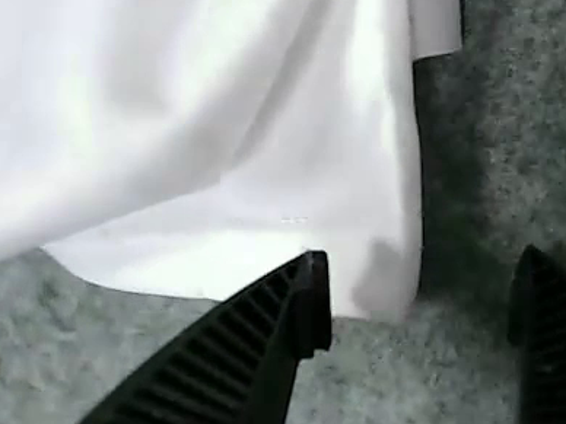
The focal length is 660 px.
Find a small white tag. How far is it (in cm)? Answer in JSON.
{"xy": [433, 18], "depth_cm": 15.2}
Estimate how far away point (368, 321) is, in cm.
15.8
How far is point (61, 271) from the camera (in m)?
0.214
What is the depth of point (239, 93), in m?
0.174
